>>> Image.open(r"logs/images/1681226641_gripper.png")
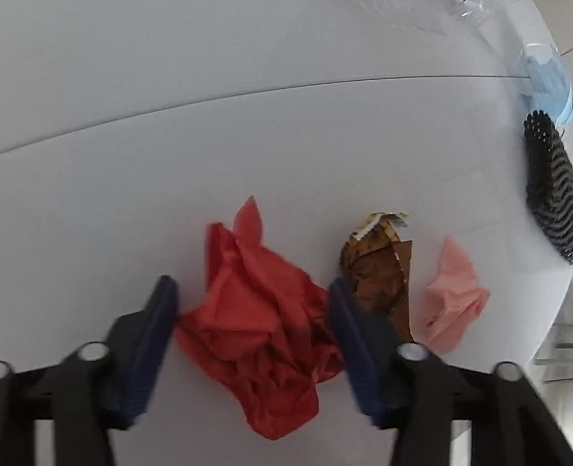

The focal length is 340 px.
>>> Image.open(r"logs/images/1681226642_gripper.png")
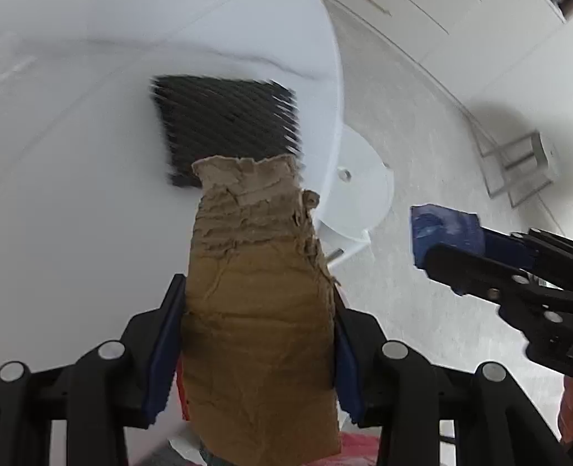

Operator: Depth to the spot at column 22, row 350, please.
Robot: 183 millimetres
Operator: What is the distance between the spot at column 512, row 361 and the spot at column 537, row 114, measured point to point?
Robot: 1425 millimetres
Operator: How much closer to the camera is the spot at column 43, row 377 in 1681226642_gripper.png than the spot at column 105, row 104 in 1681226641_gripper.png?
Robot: 54 millimetres
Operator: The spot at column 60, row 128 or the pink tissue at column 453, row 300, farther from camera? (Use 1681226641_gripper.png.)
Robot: the pink tissue at column 453, row 300
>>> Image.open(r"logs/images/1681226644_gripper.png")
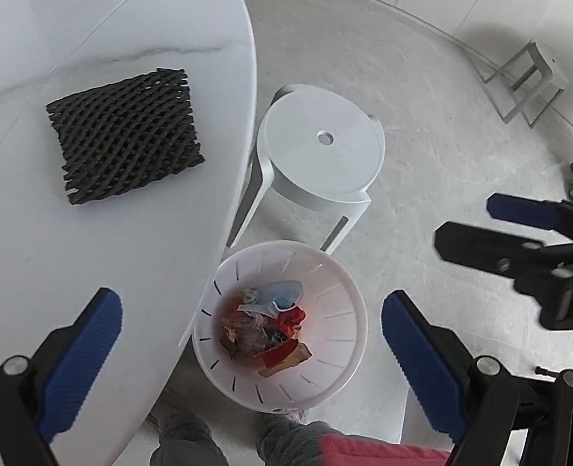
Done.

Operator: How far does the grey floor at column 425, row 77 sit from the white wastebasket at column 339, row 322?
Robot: 1428 millimetres
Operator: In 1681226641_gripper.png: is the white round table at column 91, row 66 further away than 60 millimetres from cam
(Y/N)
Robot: Y
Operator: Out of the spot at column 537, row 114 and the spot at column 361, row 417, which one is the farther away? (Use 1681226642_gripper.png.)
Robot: the spot at column 537, row 114
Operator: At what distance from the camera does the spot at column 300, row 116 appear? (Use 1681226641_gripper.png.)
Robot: 156 millimetres
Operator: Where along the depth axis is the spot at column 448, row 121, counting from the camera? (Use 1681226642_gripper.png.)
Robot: 1776 millimetres
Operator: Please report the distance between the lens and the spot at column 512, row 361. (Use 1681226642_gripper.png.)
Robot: 1512 millimetres
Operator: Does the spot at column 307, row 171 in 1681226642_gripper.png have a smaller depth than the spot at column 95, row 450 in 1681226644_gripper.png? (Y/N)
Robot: N
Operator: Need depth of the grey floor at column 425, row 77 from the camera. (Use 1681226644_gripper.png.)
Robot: 1474 millimetres
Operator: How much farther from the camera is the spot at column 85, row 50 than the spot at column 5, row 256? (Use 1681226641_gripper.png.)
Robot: 21 millimetres
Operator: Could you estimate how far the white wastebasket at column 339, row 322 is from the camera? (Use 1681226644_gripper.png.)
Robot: 550 millimetres
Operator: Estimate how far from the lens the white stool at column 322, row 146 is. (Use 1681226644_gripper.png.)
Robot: 684 millimetres
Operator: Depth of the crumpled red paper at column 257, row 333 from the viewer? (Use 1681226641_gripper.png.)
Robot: 95 millimetres
